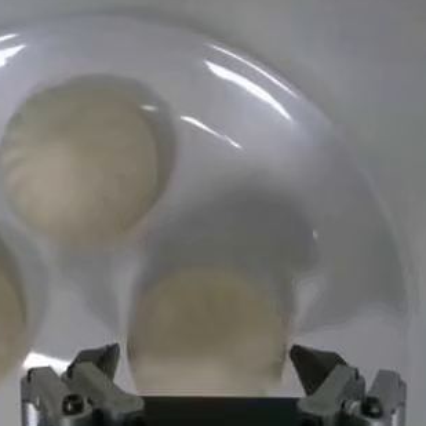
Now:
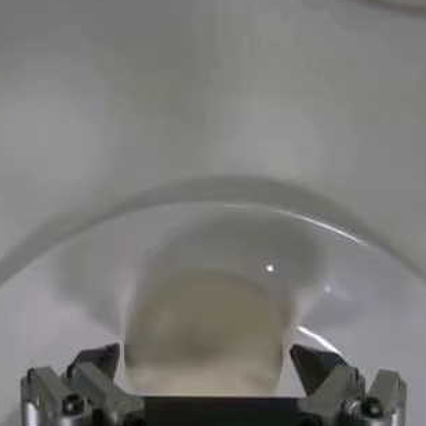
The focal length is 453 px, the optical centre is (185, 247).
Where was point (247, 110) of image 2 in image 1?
out of view
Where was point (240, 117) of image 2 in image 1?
out of view
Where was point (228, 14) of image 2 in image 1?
out of view
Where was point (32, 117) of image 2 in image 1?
out of view
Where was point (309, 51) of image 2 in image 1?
out of view
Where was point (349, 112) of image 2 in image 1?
out of view
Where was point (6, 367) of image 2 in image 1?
out of view
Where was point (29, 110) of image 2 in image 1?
out of view
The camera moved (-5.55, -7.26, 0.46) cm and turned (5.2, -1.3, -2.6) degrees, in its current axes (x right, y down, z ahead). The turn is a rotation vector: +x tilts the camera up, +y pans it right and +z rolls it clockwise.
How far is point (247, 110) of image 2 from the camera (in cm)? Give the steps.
Match in image 1: out of view, so can't triangulate
Depth: about 27.2 cm
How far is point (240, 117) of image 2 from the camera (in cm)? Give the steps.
Match in image 1: out of view, so can't triangulate
Depth: about 27.1 cm
